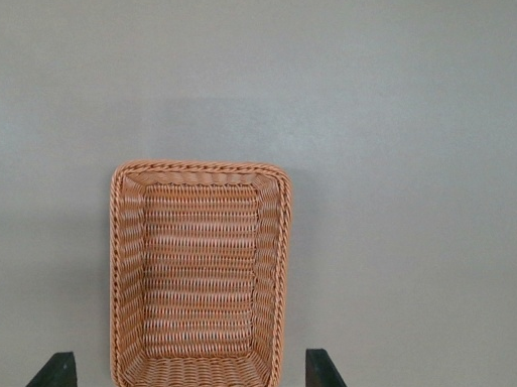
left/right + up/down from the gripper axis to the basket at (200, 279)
11 millimetres to the left, then 88 millimetres down
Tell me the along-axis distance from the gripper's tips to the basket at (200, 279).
424 millimetres
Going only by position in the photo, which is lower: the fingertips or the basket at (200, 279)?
the fingertips
